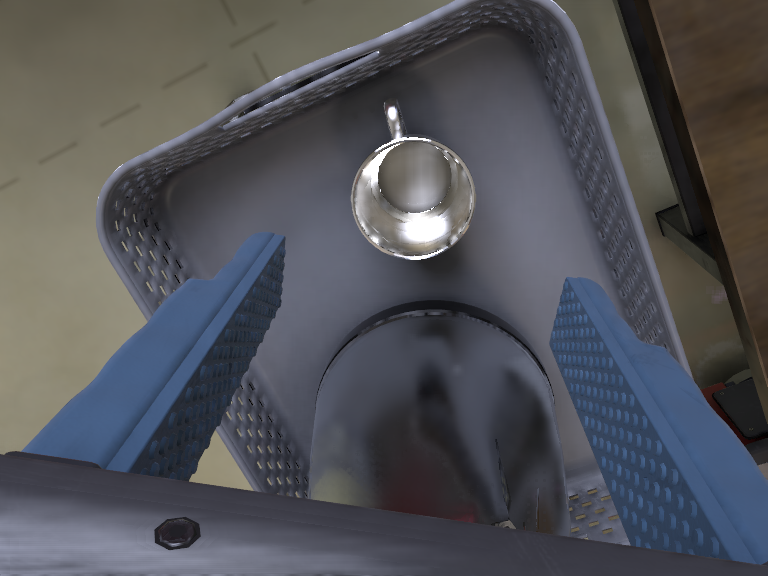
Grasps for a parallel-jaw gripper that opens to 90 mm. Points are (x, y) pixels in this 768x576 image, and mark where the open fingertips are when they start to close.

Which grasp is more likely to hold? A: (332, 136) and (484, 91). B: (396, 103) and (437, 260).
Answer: B

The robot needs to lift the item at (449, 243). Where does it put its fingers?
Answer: [[335, 182], [493, 190]]

